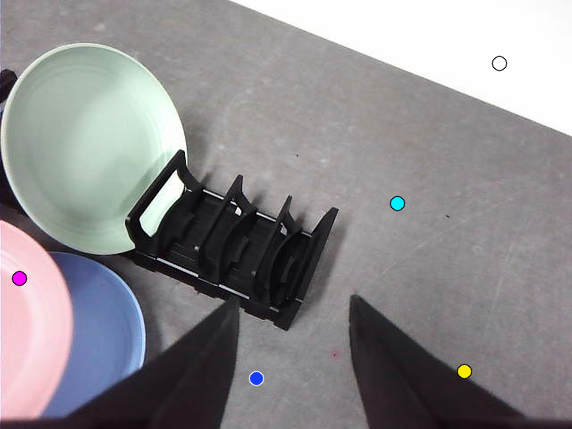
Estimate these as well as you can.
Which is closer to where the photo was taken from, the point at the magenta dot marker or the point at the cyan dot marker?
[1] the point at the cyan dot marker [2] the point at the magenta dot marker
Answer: [2]
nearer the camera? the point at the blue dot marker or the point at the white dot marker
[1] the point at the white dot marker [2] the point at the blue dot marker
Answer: [2]
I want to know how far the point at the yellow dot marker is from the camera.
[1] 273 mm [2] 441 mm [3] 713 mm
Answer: [2]
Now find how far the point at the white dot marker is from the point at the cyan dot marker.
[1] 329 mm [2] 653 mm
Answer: [1]
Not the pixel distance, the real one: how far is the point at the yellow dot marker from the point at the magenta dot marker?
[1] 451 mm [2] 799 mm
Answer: [1]
